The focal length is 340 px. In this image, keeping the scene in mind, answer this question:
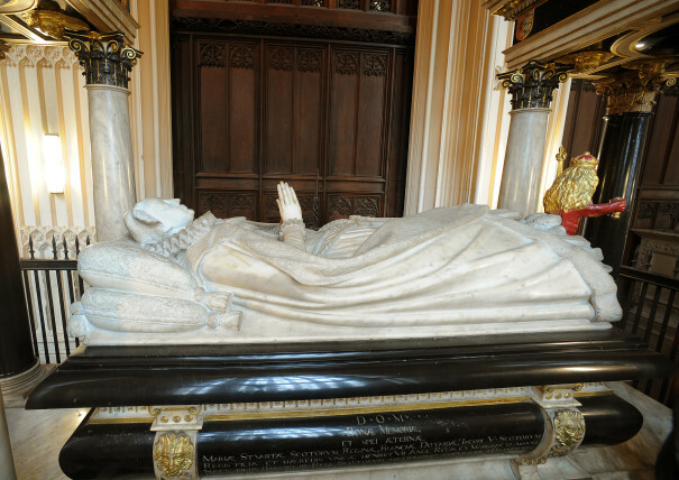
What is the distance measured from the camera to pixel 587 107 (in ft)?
17.2

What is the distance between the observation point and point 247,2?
471 cm

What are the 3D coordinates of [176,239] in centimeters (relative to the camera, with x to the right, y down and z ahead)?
(-86, 0, 179)

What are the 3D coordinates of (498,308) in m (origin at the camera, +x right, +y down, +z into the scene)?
(0.81, 0.35, 1.73)

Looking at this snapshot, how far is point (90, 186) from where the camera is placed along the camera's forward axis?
12.9ft

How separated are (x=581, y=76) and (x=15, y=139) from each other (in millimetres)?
6170

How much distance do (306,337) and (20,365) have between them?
256cm

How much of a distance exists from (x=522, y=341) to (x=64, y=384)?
6.46ft

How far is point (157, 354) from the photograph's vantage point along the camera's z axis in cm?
141

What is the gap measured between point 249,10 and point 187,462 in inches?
209

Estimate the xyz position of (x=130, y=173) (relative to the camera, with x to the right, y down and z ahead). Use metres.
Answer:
(-1.64, -0.52, 2.66)

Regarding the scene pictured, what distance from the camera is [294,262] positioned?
1635mm

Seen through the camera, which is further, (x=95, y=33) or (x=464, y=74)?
(x=464, y=74)

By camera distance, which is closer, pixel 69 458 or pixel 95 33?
pixel 69 458

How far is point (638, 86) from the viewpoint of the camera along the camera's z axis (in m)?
3.55

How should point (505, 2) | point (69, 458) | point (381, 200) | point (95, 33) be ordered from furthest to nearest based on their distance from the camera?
point (381, 200)
point (505, 2)
point (95, 33)
point (69, 458)

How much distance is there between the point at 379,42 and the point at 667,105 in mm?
4692

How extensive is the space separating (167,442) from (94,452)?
0.90 ft

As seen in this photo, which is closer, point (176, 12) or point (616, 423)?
point (616, 423)

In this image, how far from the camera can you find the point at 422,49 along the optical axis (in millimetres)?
4927

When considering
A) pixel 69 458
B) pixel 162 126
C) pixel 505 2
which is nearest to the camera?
pixel 69 458

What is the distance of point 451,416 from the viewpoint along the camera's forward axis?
1554mm

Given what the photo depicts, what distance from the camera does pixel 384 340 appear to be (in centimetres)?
161
